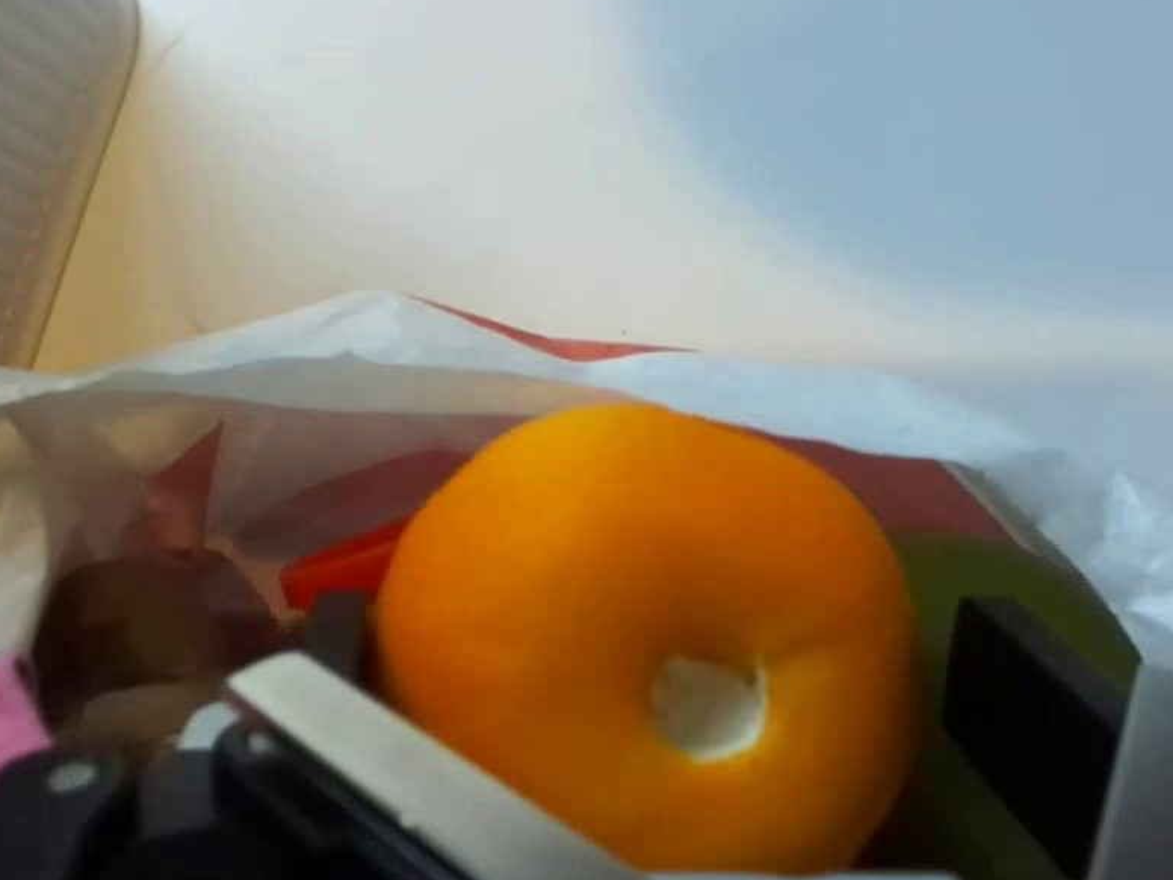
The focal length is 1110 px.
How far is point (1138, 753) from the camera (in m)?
0.106
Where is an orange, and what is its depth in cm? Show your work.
Location: (602, 578)
Edge pixels: (446, 484), (901, 782)
Apparent size = sqrt((901 - 446)**2 + (782 - 484)**2) = 544 px
Physical size ~ 7.0 cm
Distance from the camera = focal length * physical size / apparent size = 1110 * 7.0 / 544 = 14.3 cm
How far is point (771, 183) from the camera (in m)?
0.235
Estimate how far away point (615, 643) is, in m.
0.134
